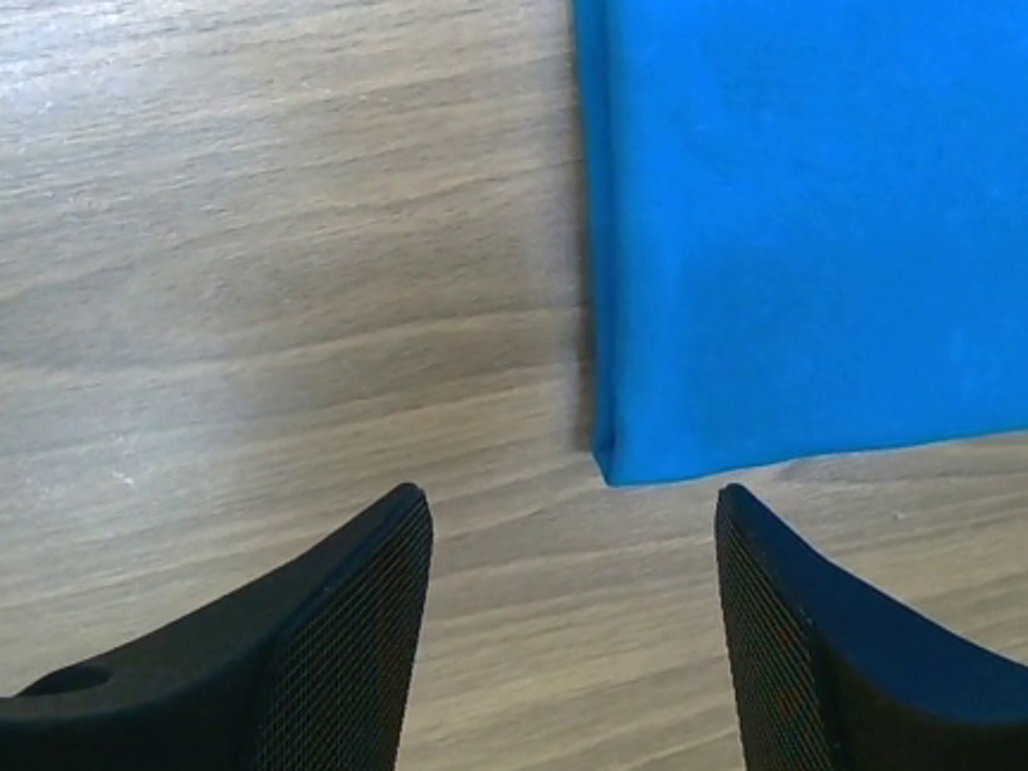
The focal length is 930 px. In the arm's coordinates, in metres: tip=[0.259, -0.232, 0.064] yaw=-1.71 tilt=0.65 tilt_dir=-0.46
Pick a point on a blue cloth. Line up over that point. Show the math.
Blue cloth: pixel (972, 105)
Where the gripper would land: (521, 403)
Gap right in the image ≈ 0.095 m
Gap up in the image ≈ 0.061 m
Image right, in the arm's axes = (cos(yaw), sin(yaw)) = (cos(-1.71), sin(-1.71)) = (-0.139, -0.990)
Image up, in the arm's axes = (-sin(yaw), cos(yaw)) = (0.990, -0.139)
Move = gap right × image right + gap up × image up = 0.095 × (-0.139, -0.990) + 0.061 × (0.990, -0.139) = (0.047, -0.103) m
Target = tip + move = (0.259, -0.232) + (0.047, -0.103) = (0.306, -0.335) m
Distance to move = √(0.047² + (-0.103)²) = 0.113 m
Lined up to begin with (within 0.02 m)? 0.113 ≥ 0.02, so no
